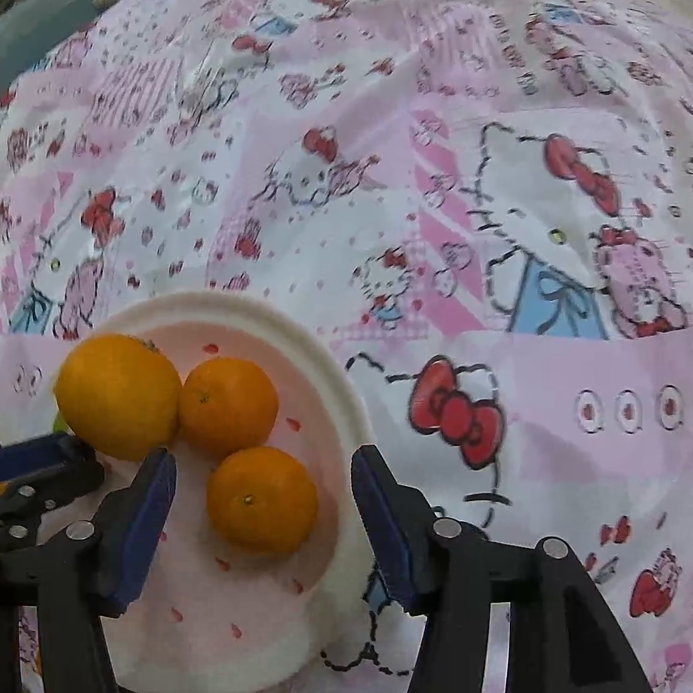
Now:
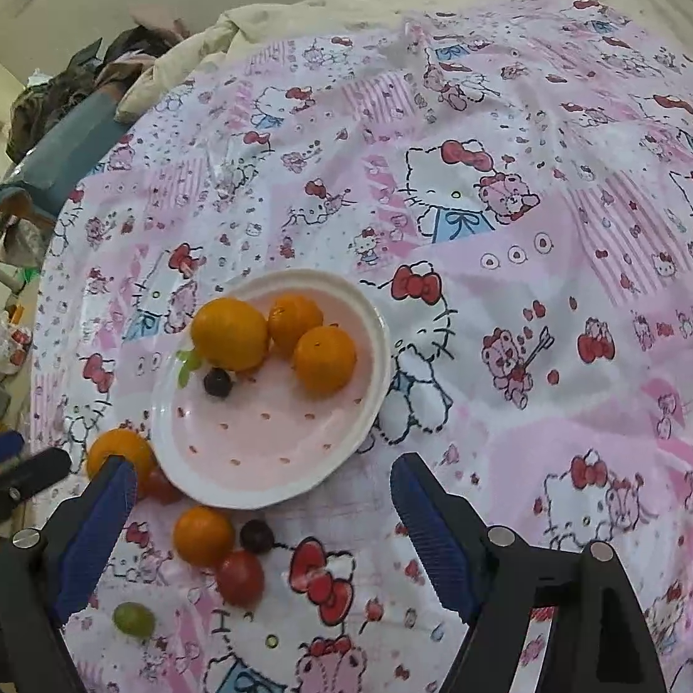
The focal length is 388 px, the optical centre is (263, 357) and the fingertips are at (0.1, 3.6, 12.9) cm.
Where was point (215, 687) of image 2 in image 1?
out of view
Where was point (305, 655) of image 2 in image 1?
out of view
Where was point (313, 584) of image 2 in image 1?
out of view
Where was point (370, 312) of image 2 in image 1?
[357, 431]
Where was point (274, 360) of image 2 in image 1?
[184, 449]
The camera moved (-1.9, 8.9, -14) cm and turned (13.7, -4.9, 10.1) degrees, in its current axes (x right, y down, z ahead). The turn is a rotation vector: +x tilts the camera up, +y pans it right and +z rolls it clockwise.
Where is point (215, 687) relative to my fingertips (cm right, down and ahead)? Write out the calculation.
Match in image 1: out of view, so can't triangulate
Depth ≈ 17.9 cm
Right of the camera ≈ -3.0 cm
Down from the camera ≈ 21.2 cm
From the fingertips = (right, down, depth) − fingertips = (-3.0, 21.2, 17.9) − (0.1, 3.6, 12.9) = (-3.1, 17.6, 5.0) cm
Would the fingertips close on that exact spot? no
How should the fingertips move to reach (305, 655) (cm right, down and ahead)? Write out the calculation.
Match in image 1: out of view, so can't triangulate
Depth ≈ 17.6 cm
Right of the camera ≈ 2.5 cm
Down from the camera ≈ 17.4 cm
From the fingertips = (right, down, depth) − fingertips = (2.5, 17.4, 17.6) − (0.1, 3.6, 12.9) = (2.4, 13.8, 4.7) cm
Would the fingertips close on that exact spot? no
